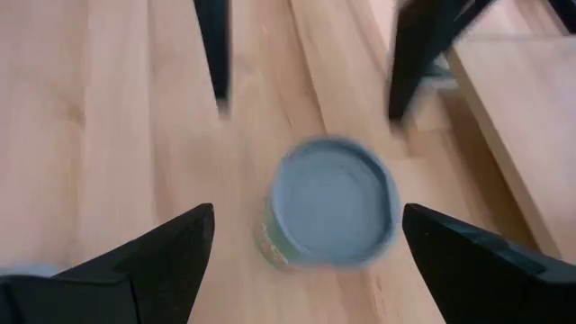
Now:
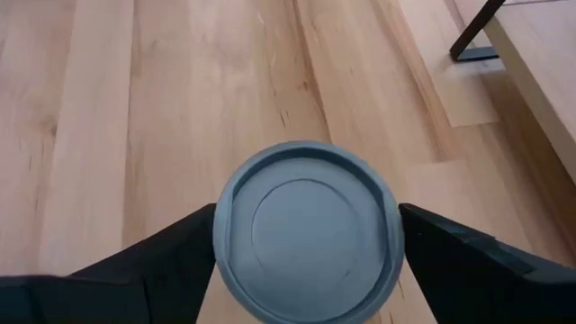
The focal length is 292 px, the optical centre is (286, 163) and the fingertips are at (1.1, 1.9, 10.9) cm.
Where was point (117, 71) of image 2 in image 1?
[136, 70]
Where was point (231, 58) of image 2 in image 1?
[242, 66]
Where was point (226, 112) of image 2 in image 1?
[239, 112]
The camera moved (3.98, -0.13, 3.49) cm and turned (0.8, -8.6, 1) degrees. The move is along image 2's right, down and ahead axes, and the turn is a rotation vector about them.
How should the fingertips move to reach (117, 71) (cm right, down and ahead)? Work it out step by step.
Match in image 1: (136, 70)
Lens distortion: small
Without the rotation = (136, 70) rotated by (-0.8, 8.6, -1) degrees = (187, 82)
Disparity in x = 187 - 117 = 70 px
Pixels from centre = 187 - 286 = -99 px
Depth = (focal length * move right - pixels from centre * move ahead) / disparity = (292 * 3.98 - (-99) * 3.49) / 70 = (1162.16 - (-345.51)) / 70 = 1507.67 / 70 = 21.5 cm
Right of the camera: about -12.6 cm
Down from the camera: about -6.9 cm
Offset = (right, down, depth) - fingertips = (-12.6, -6.9, 21.5) - (1.1, 1.9, 10.9) = (-13.7, -8.8, 10.6) cm
Between the fingers? no
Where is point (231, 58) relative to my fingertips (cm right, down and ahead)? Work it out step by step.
Match in image 1: (242, 66)
Lens distortion: small
Without the rotation = (242, 66) rotated by (-0.8, 8.6, -1) degrees = (285, 72)
Disparity in x = 285 - 231 = 54 px
Pixels from centre = 285 - 286 = -1 px
Depth = (focal length * move right - pixels from centre * move ahead) / disparity = (292 * 3.98 - (-1) * 3.49) / 54 = (1162.16 - (-3.49)) / 54 = 1165.65 / 54 = 21.6 cm
Right of the camera = (x - centre x) * depth / focal length = (231 - 286) * 21.6 / 292 = -4.1 cm
Down from the camera = (y - centre y) * depth / focal length = (58 - 163) * 21.6 / 292 = -7.8 cm
Offset = (right, down, depth) - fingertips = (-4.1, -7.8, 21.6) - (1.1, 1.9, 10.9) = (-5.2, -9.7, 10.7) cm
Between the fingers? no
